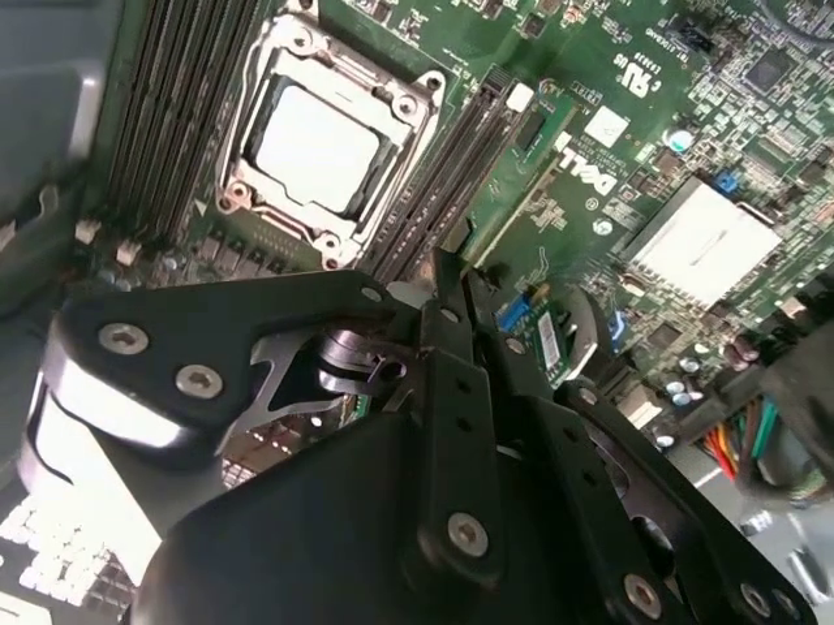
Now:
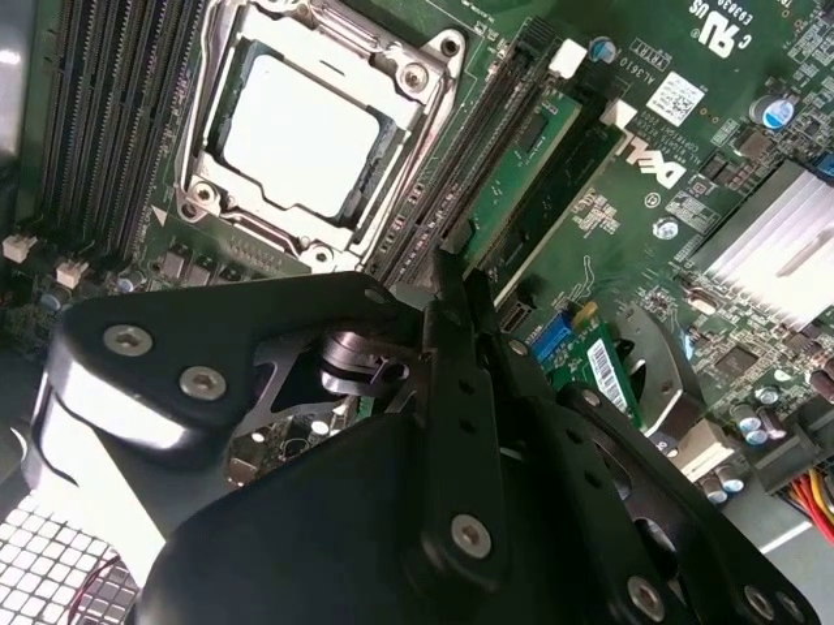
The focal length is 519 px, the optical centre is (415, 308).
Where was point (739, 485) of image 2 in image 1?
[670, 440]
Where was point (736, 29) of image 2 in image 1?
[649, 76]
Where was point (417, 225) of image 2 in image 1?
[407, 220]
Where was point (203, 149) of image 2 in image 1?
[240, 156]
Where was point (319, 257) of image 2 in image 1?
[329, 243]
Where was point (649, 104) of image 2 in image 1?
[586, 130]
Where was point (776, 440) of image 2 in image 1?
[696, 401]
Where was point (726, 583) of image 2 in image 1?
on the gripper
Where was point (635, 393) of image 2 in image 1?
[567, 350]
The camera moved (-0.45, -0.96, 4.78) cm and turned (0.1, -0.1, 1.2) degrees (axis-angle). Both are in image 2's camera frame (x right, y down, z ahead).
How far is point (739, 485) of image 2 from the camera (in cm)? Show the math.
Same point in image 1: (670, 440)
Lens distortion: small
Without the rotation = (670, 440) rotated by (-0.1, 0.1, -1.2) degrees = (674, 436)
Shift in x = 674 − 739 = -65 px
Pixels from centre = 674 − 415 = 259 px
Depth = (focal length × move right − pixels from centre × move ahead) / shift = (519 × (-0.45) − 259 × 4.78) / (-65) = (-233.55 − 1238.02) / (-65) = -1471.57 / (-65) = 22.6 cm
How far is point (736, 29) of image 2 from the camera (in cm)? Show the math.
Same point in image 1: (649, 76)
Lens distortion: small
Without the rotation = (649, 76) rotated by (-0.1, 0.1, -1.2) degrees = (645, 72)
Shift in x = 645 − 736 = -91 px
Pixels from centre = 645 − 415 = 230 px
Depth = (focal length × move right − pixels from centre × move ahead) / shift = (519 × (-0.45) − 230 × 4.78) / (-91) = (-233.55 − 1099.4) / (-91) = -1332.95 / (-91) = 14.6 cm
